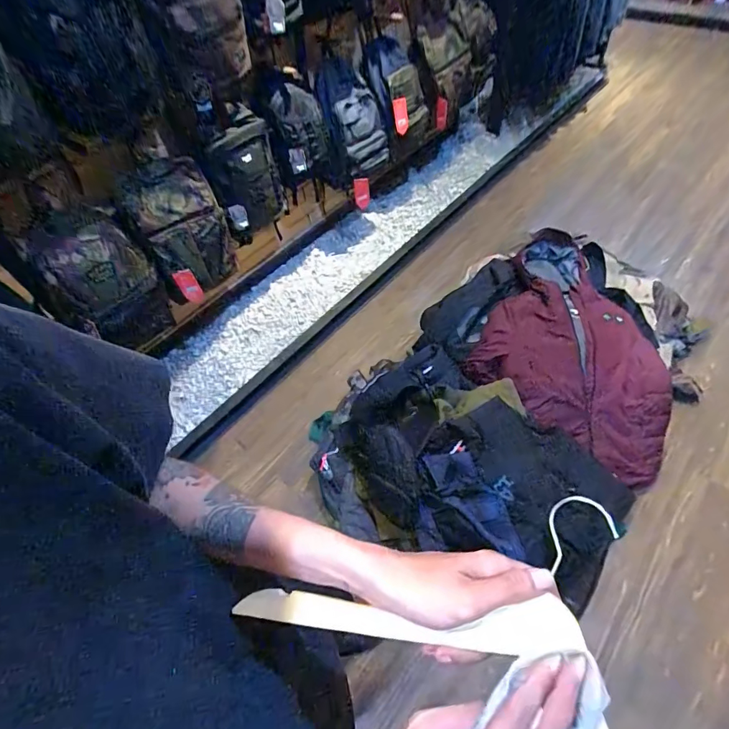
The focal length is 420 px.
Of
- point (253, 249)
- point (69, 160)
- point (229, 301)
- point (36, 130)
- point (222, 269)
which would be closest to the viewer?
point (36, 130)

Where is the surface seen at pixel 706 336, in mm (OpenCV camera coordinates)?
(1391, -115, 1725)

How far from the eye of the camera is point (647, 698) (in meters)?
1.11

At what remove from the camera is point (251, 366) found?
1.77 metres

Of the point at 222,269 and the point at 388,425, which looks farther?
the point at 222,269

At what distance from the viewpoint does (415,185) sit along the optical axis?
2.53 metres

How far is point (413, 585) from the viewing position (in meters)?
0.31

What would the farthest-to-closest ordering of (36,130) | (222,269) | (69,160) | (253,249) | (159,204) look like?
(253,249) > (222,269) > (159,204) > (69,160) > (36,130)

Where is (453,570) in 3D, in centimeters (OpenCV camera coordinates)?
(6.5, 15.0, 31.1)

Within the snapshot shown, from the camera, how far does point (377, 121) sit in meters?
1.76

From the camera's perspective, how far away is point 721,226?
6.673 ft

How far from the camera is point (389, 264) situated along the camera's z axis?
198.8cm

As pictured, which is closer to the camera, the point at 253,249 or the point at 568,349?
the point at 568,349

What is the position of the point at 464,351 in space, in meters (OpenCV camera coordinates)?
(0.327, -0.044, 1.385)

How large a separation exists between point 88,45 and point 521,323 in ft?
4.55

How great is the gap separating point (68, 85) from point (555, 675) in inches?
66.97

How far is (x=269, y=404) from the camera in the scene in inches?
68.21

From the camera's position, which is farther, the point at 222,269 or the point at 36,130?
the point at 222,269

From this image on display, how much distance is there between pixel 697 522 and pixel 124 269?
202.9 centimetres

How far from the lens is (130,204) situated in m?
1.33

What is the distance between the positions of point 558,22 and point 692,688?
277.1 cm

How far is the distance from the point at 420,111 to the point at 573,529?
1723 millimetres

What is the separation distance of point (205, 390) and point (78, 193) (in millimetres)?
792
